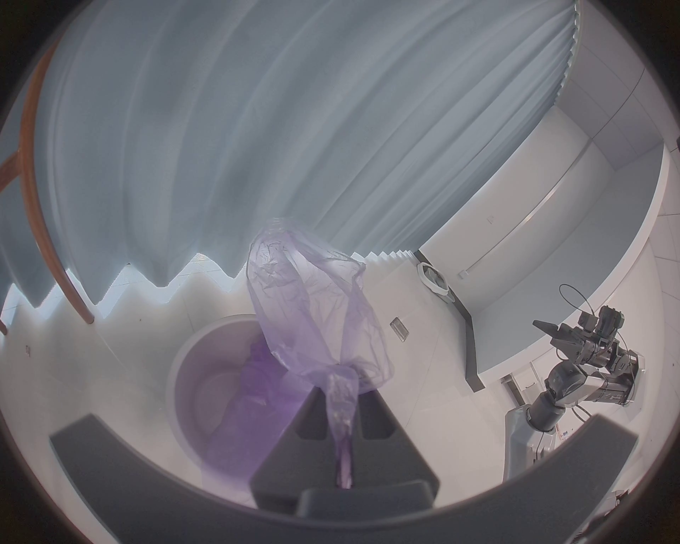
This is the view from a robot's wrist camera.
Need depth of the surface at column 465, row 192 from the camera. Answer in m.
Looks like 1.429 meters.
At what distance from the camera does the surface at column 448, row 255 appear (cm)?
Somewhere near 191.8 centimeters.
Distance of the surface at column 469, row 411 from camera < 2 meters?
yep
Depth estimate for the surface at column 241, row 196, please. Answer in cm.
Maybe 36.3 centimeters.
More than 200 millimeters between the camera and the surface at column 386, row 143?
yep
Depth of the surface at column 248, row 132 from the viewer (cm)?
Somewhere near 27.7 centimeters.
